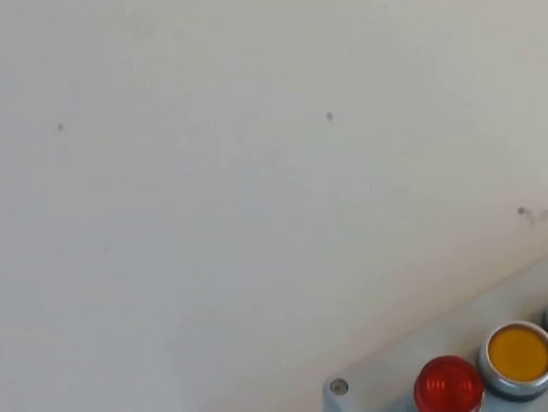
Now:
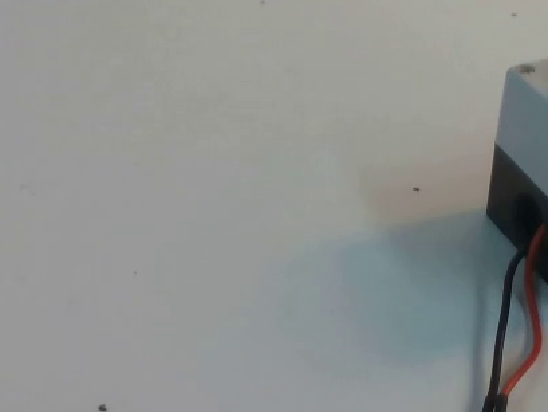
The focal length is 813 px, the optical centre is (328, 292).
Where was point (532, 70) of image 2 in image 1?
[345, 388]
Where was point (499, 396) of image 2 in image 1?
out of view
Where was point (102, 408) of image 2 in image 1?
out of view
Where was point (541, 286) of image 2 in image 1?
out of view
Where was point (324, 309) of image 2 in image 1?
out of view
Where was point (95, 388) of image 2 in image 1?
out of view
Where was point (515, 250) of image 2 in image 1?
out of view
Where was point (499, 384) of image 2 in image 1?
out of view
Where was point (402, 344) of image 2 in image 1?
out of view
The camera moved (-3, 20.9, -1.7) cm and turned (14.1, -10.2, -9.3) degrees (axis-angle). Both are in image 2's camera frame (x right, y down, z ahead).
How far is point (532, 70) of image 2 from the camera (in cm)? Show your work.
Match in image 1: (345, 388)
Lens distortion: small
Corrected for the turn = (345, 388) rotated by (-14.1, 10.2, 9.3) degrees = (463, 619)
Disparity in y = 619 − 70 = 549 px
Pixels from centre = 619 − 292 = 327 px
Depth = (focal length × move down − pixels from centre × move ahead) / disparity = (813 × 20.9 − 327 × (-1.7)) / 549 = (16991.7 − (-555.9)) / 549 = 17547.6 / 549 = 32.0 cm
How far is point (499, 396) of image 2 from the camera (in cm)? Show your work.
Match in image 1: out of view, so can't triangulate
Depth ≈ 28.9 cm
